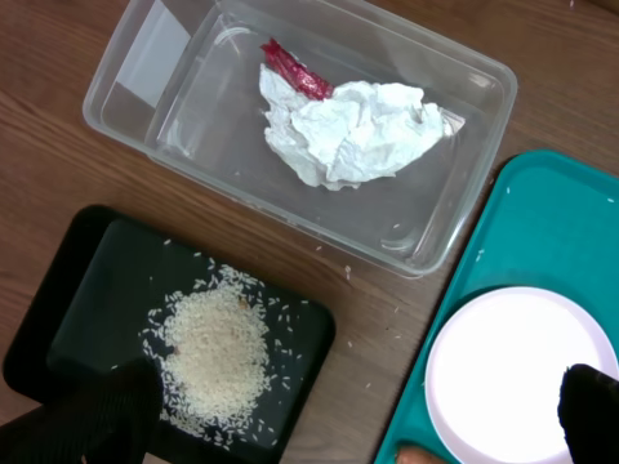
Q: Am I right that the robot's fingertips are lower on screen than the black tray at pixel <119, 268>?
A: yes
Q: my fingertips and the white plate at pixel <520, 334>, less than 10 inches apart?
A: no
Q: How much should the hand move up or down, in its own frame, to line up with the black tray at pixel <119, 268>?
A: 5.8 inches down
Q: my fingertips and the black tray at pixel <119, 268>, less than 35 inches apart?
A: yes
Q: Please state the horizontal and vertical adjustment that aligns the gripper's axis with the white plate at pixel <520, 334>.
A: 6.2 inches right, 7.9 inches down
